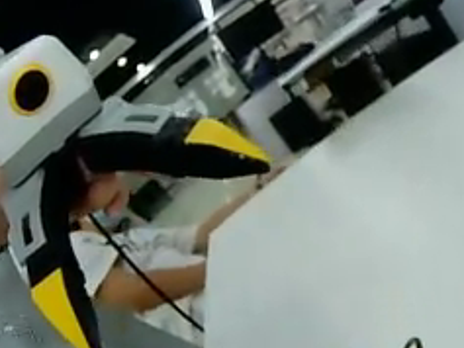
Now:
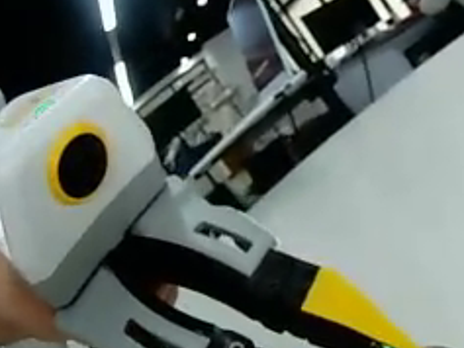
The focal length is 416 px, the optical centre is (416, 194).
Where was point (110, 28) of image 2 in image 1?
out of view
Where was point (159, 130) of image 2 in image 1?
[235, 41]
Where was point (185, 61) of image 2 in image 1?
out of view
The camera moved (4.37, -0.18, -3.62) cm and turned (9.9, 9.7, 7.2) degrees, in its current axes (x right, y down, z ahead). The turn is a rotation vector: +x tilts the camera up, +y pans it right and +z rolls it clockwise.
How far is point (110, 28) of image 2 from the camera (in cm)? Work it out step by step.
Match in image 1: out of view, so can't triangulate
Depth by eye: about 260.5 cm
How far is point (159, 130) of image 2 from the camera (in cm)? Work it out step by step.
Match in image 1: (235, 41)
Lens distortion: too large to triangulate
Depth by eye: about 287.7 cm
